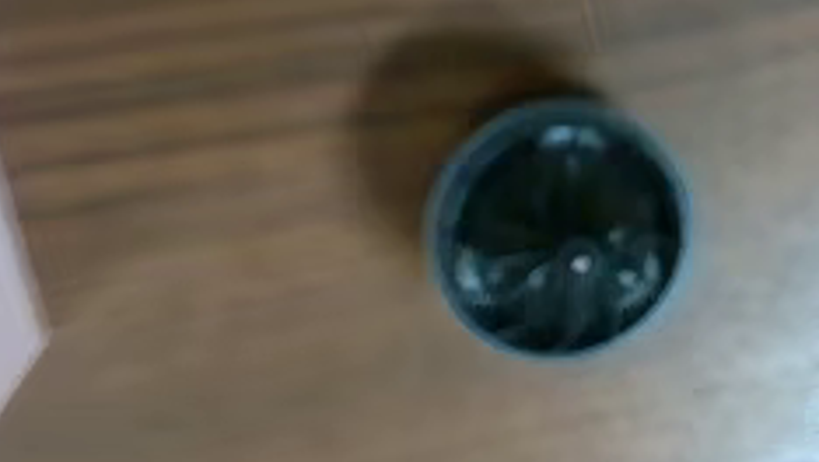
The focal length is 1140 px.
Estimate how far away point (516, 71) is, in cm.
23.0
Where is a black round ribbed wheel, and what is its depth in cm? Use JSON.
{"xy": [561, 201], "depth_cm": 21.4}
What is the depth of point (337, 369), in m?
0.239
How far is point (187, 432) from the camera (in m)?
0.237
